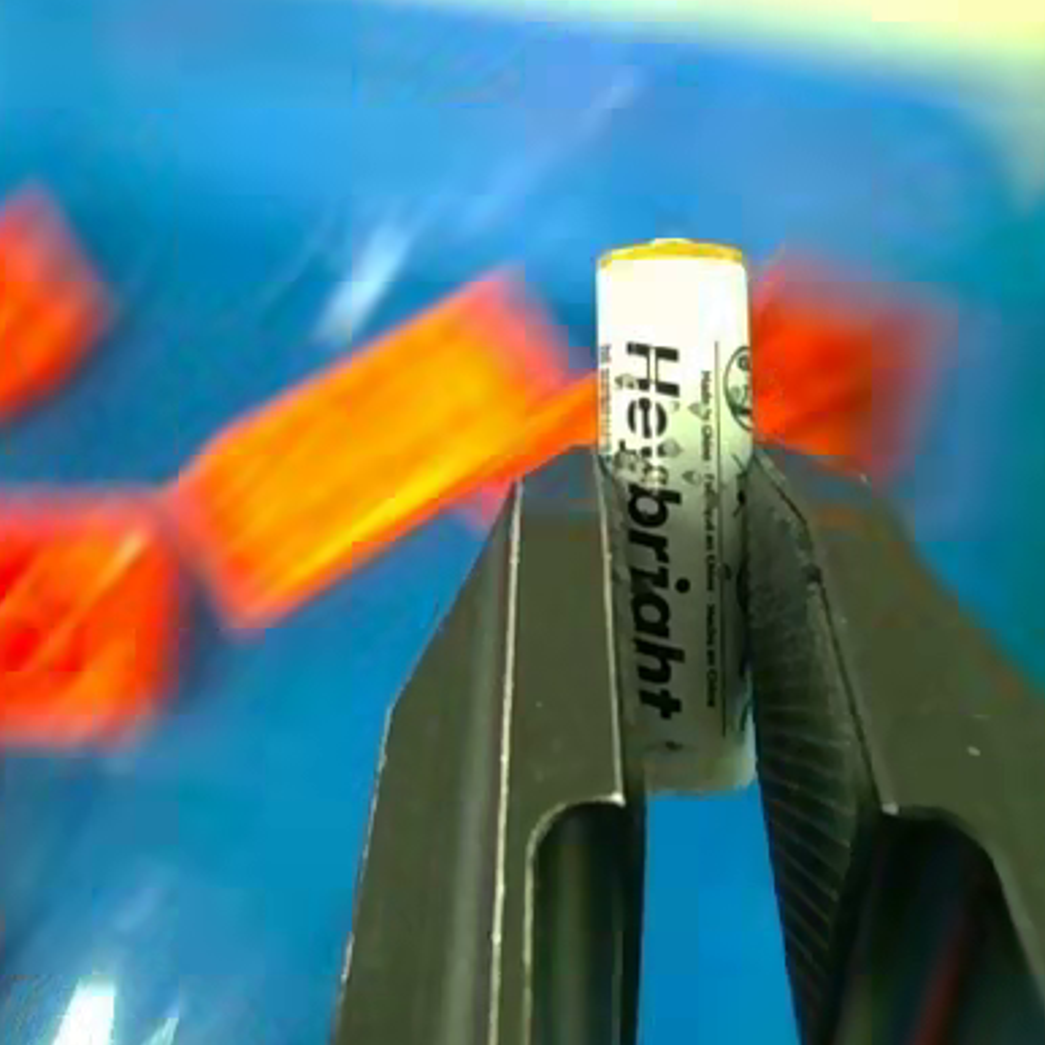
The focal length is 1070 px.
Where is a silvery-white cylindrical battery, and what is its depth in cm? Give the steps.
Location: (672, 296)
Edge pixels: (672, 241), (682, 791)
Size in the image = √((682 - 672)² + (791 - 241)²) = 550 px
Physical size ≈ 4.8 cm
Depth = focal length × physical size / size in the image = 1070 × 4.8 / 550 = 9.3 cm
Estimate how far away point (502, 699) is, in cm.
6.4
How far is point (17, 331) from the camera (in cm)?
18.9
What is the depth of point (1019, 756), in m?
0.06
